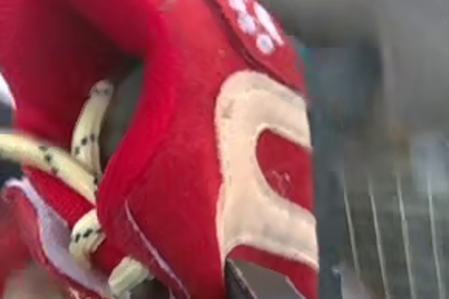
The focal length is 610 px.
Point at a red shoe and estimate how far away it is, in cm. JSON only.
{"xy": [202, 185], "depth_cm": 8.6}
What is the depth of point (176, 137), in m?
0.09
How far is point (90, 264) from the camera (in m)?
0.10
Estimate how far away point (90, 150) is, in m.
0.11
